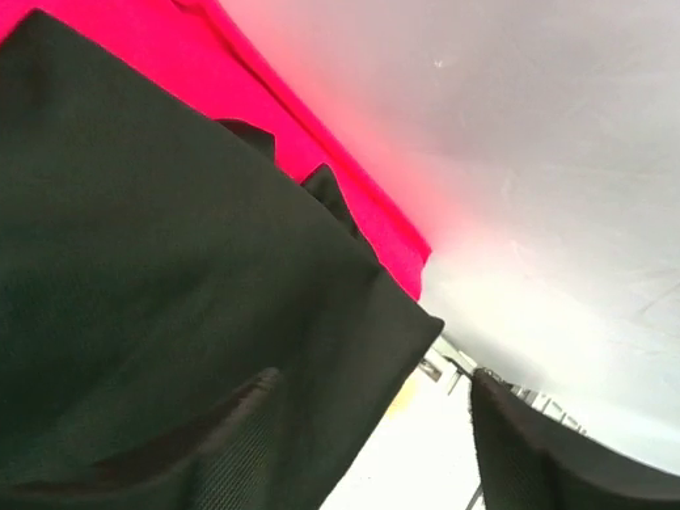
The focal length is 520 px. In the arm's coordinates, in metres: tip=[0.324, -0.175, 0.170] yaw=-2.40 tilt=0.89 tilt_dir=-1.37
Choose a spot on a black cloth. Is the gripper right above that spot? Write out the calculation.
Black cloth: at (147, 266)
Going straight down, the gripper lands at: (279, 339)
Gap right in the image ≈ -0.050 m
Gap up in the image ≈ 0.032 m
Image right, in the arm's axes = (cos(yaw), sin(yaw)) = (cos(-2.40), sin(-2.40)) = (-0.737, -0.675)
Image up, in the arm's axes = (-sin(yaw), cos(yaw)) = (0.675, -0.737)
Move = gap right · image right + gap up · image up = -0.050 · (-0.737, -0.675) + 0.032 · (0.675, -0.737) = (0.058, 0.010) m
Target = tip + move = (0.324, -0.175) + (0.058, 0.010) = (0.382, -0.165) m
Length of the move = √(0.058² + 0.010²) = 0.059 m
Lined up (within 0.02 m)? 0.059 ≥ 0.02, so no
